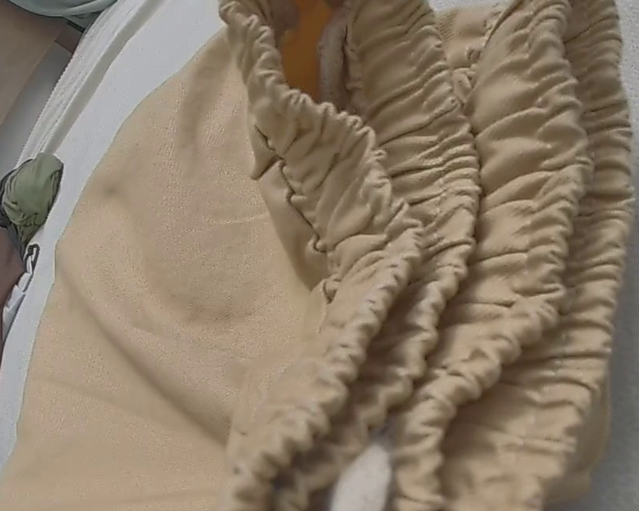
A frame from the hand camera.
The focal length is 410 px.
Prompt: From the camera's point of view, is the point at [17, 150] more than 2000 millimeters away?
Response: No.

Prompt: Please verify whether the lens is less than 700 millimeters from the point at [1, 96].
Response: No.

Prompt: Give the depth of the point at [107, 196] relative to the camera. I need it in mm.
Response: 167 millimeters.

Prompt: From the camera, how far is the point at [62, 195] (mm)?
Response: 413 millimeters.

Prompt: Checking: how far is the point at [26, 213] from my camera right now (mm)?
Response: 445 millimeters.

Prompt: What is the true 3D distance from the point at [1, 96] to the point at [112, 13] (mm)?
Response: 382 millimeters.

